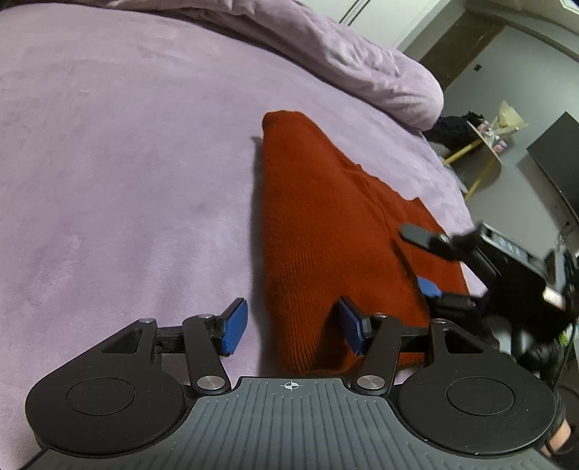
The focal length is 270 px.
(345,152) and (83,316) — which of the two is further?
(345,152)

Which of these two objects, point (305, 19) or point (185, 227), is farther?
point (305, 19)

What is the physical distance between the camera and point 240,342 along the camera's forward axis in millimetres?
156

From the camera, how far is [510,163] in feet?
4.951

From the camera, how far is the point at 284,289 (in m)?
0.149

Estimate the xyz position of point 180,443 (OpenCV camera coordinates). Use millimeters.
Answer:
(-22, 41, 39)

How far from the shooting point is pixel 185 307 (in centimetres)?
15.1

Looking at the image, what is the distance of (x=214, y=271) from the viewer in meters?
0.177

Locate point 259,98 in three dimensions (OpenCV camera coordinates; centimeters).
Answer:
(-4.5, -20.9, 36.0)

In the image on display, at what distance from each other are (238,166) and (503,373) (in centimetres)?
25.2

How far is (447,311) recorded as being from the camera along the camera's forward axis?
209 mm

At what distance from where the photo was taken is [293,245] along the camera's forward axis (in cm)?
15.8

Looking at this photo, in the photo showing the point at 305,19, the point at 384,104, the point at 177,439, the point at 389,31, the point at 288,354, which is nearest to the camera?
the point at 177,439

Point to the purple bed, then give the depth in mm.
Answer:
(127, 163), 184 mm

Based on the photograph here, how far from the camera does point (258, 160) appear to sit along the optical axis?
0.886ft

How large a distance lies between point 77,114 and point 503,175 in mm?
2346

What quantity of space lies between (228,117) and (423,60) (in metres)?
3.753

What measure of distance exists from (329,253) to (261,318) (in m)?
0.062
